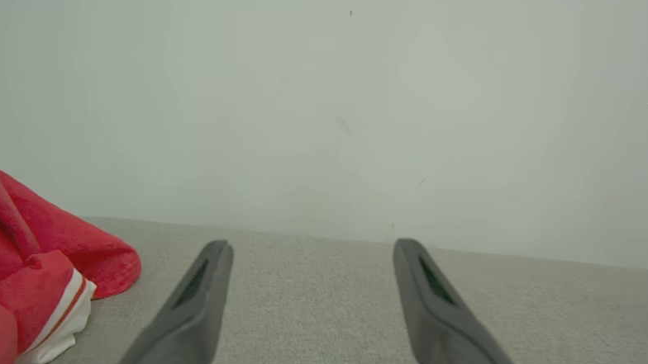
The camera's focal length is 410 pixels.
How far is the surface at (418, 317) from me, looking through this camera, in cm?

8.1

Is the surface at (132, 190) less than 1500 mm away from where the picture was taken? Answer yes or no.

yes

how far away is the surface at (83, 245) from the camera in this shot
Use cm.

26.7

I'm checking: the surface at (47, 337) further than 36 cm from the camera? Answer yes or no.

no

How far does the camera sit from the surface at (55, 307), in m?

0.206

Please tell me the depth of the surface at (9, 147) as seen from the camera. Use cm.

59.4

